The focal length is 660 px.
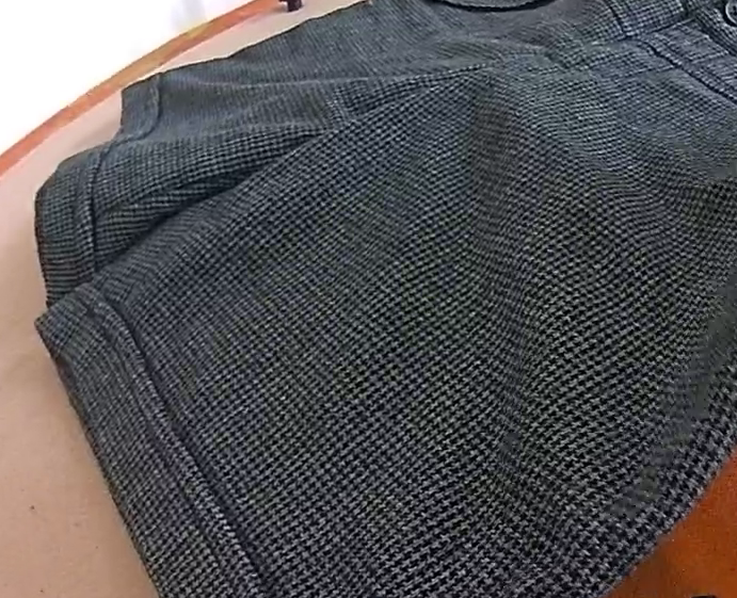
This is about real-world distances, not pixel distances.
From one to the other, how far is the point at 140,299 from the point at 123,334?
1.6cm

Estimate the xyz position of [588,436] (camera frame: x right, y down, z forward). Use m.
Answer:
(0.052, 0.032, 0.148)

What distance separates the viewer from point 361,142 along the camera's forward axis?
0.852ft

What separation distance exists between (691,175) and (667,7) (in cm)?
13.8

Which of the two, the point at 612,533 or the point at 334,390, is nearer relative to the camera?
the point at 612,533

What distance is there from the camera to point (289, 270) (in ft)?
0.782

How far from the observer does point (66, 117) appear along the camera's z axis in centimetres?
54.6

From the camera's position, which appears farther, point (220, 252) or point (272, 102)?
point (272, 102)

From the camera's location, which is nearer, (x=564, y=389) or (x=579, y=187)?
(x=564, y=389)

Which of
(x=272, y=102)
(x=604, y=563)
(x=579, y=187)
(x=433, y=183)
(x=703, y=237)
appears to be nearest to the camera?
(x=604, y=563)

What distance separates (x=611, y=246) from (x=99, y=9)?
1.808 ft

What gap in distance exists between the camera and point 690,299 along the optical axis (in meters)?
0.169

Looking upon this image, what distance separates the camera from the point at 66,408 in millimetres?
250

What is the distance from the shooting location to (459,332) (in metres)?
0.191

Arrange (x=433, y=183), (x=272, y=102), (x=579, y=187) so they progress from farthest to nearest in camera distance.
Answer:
1. (x=272, y=102)
2. (x=433, y=183)
3. (x=579, y=187)

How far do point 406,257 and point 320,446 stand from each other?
70mm

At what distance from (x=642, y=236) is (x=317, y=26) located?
0.313 metres

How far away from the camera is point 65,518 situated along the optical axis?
0.693 ft

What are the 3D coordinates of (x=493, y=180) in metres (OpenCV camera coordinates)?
(0.042, -0.042, 0.227)

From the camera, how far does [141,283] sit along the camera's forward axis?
256 millimetres

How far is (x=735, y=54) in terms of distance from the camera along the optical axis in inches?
10.71

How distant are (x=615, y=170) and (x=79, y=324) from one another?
21.6 centimetres

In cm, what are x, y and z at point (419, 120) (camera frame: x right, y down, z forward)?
(1.8, -7.3, 26.2)
